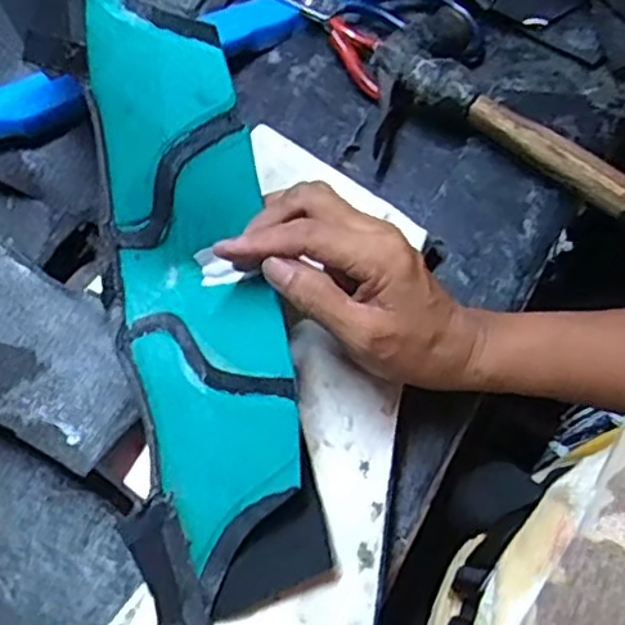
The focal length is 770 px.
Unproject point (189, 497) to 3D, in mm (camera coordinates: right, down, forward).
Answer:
(-58, 87, 364)

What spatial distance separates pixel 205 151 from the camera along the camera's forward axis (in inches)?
14.84

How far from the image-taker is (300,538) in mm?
364

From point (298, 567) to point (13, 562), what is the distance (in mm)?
148

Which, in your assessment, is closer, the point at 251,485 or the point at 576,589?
the point at 576,589

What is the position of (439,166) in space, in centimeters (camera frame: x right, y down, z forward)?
(8.4, -9.7, 50.6)

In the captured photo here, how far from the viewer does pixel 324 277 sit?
35.8 centimetres

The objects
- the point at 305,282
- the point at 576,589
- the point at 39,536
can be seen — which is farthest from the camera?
the point at 39,536

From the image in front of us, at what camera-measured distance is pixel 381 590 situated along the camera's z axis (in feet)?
1.210

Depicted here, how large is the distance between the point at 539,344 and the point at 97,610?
0.844ft

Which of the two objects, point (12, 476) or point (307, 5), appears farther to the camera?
point (307, 5)

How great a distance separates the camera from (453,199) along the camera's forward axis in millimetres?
493

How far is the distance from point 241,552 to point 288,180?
8.90 inches

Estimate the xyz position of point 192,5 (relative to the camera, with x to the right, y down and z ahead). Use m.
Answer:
(-0.084, -0.215, 0.534)

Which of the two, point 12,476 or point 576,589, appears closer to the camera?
point 576,589

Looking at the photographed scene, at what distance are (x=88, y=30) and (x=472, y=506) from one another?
0.314m

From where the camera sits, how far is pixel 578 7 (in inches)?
20.51

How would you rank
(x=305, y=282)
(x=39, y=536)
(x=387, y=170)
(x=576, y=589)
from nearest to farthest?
(x=576, y=589)
(x=305, y=282)
(x=39, y=536)
(x=387, y=170)

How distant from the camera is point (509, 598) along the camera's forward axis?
0.330 metres

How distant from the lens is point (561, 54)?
545 millimetres

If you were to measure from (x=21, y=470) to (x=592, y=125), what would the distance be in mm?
420

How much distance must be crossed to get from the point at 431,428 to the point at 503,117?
20.4cm

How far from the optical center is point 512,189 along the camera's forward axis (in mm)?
498
